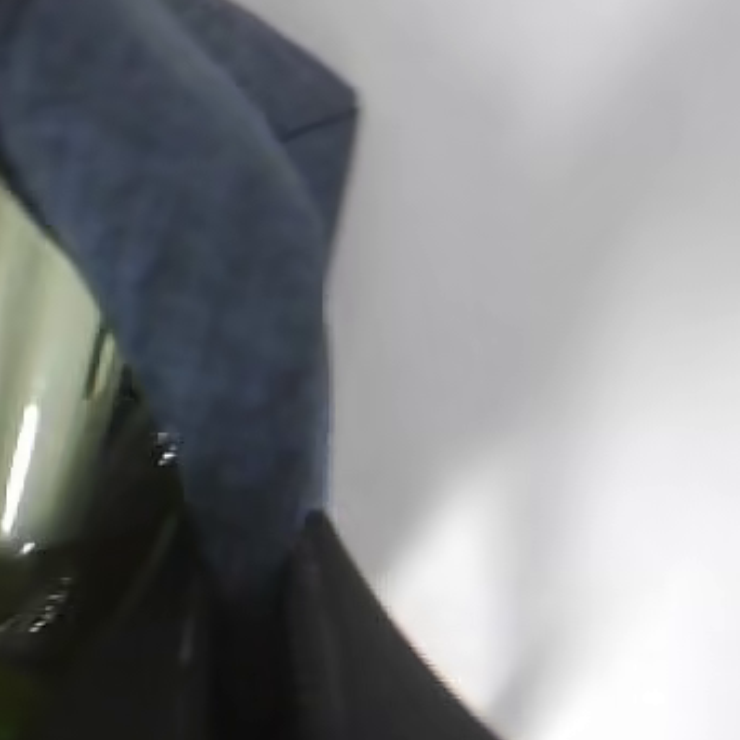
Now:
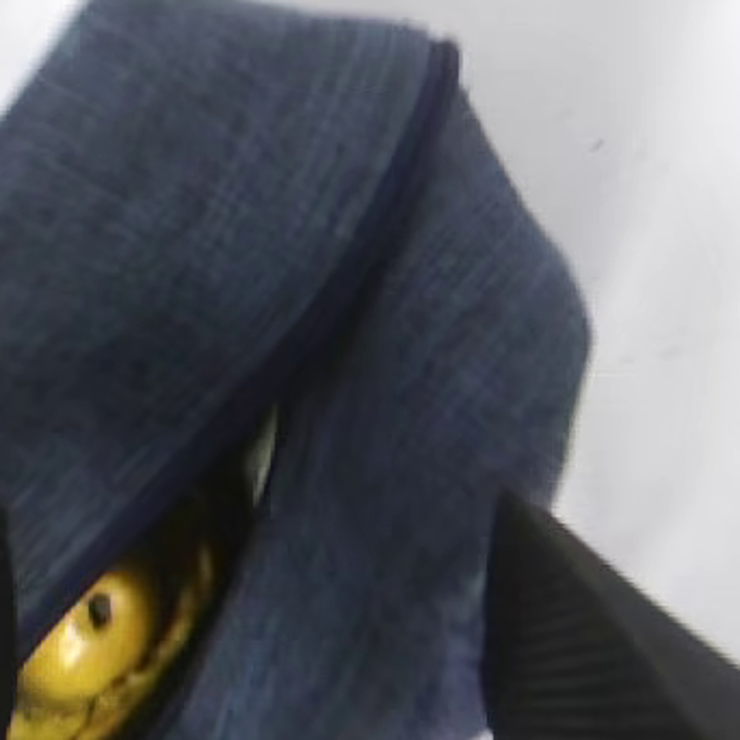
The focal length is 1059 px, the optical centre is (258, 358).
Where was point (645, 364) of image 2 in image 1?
out of view
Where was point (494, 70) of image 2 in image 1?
out of view
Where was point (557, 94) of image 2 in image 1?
out of view
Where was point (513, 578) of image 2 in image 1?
on the gripper
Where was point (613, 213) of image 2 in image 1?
out of view
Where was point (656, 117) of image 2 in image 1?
out of view
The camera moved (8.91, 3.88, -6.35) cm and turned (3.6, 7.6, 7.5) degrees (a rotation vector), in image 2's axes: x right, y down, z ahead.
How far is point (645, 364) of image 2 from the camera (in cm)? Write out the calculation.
Same point in image 1: out of view, so can't triangulate
Estimated depth ≈ 32.0 cm
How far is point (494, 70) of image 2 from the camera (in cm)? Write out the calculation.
Same point in image 1: out of view, so can't triangulate
Estimated depth ≈ 32.0 cm
